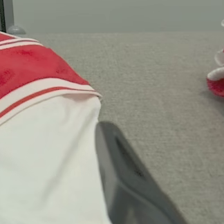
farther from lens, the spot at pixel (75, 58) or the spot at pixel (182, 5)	The spot at pixel (182, 5)
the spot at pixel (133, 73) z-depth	31.2 cm
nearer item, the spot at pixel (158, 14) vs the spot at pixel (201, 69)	The spot at pixel (201, 69)
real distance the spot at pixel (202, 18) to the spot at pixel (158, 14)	8.3 cm
